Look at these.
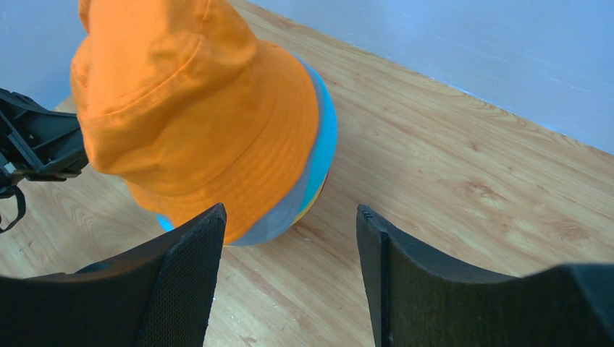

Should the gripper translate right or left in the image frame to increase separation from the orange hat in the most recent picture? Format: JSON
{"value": "right"}
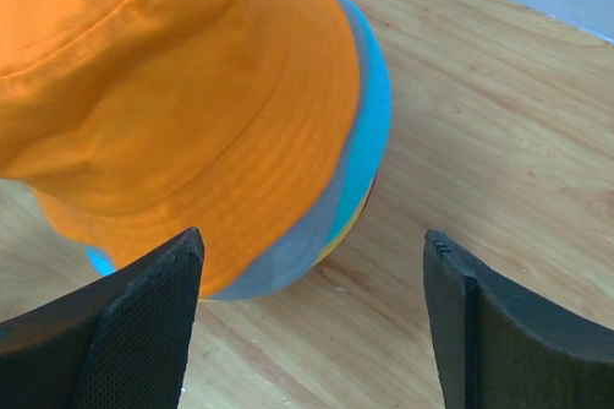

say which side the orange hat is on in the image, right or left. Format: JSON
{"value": "left"}
